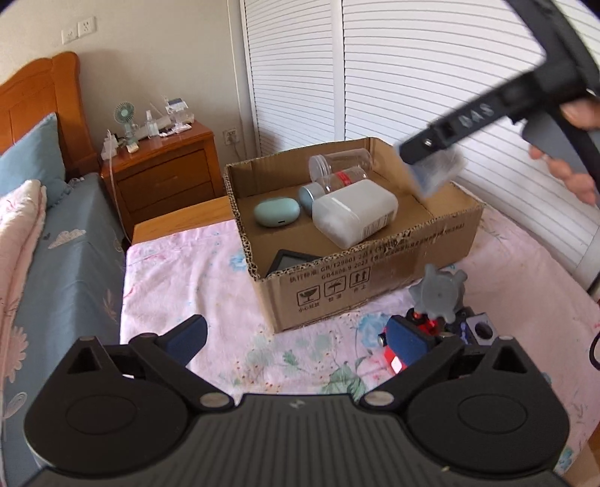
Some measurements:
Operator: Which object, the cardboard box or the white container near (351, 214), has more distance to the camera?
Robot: the white container
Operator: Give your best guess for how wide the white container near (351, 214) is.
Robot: 0.064 m
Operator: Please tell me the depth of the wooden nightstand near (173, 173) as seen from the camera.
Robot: 1.002 m
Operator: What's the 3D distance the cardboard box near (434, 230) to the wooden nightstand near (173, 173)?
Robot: 1.022 m
